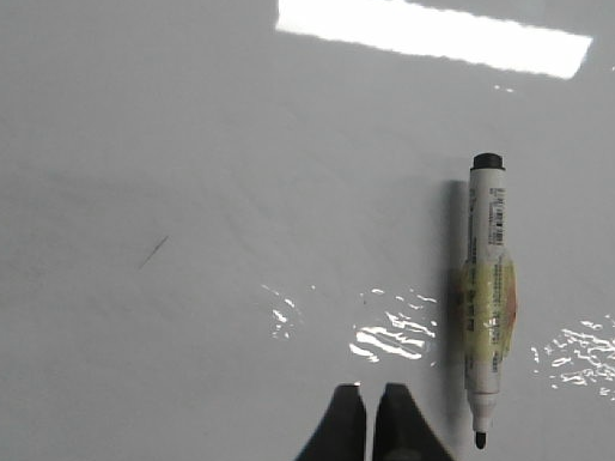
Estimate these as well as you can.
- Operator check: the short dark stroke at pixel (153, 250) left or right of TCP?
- left
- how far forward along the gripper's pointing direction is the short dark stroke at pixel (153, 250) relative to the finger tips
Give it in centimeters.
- about 13.9 centimeters
